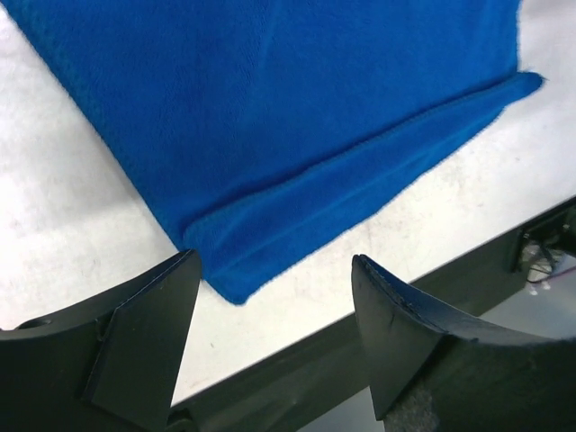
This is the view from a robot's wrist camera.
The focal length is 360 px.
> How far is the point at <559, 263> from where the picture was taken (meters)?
0.488
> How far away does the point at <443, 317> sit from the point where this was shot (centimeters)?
8.0
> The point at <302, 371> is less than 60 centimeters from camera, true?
Yep
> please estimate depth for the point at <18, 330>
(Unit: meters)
0.066
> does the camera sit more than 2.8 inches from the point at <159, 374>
Yep
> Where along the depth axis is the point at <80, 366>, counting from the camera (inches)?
2.6
